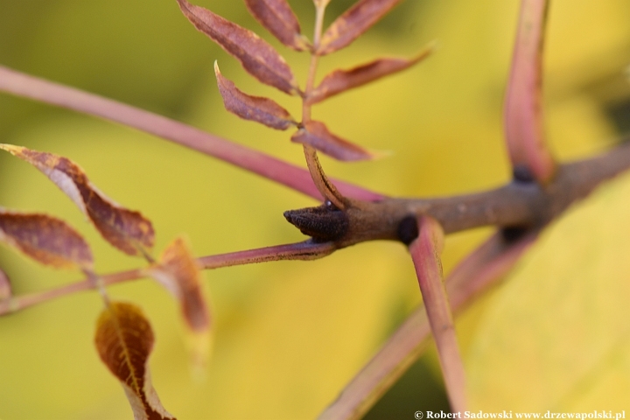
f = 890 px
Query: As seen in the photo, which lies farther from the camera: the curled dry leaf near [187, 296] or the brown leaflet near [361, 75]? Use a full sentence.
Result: Ranking the curled dry leaf near [187, 296] and the brown leaflet near [361, 75] by depth, the farther comes out as the brown leaflet.
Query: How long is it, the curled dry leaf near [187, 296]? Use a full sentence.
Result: Along its longest axis, the curled dry leaf near [187, 296] measures 1.5 centimeters.
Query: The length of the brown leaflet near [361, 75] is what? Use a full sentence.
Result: Taking its longest dimension, the brown leaflet near [361, 75] measures about 1.9 centimeters.
